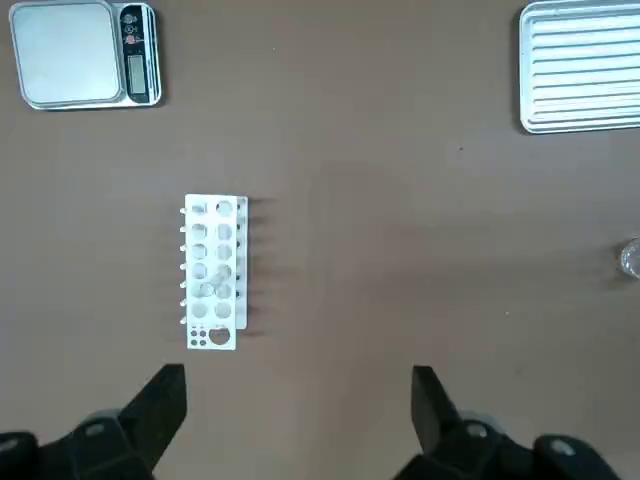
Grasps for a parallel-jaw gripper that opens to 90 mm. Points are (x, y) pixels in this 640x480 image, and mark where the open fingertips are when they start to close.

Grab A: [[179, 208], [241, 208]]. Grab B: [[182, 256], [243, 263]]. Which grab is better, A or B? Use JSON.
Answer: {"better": "B", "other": "off_balance"}

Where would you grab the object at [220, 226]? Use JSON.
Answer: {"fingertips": [[183, 274], [244, 272]]}

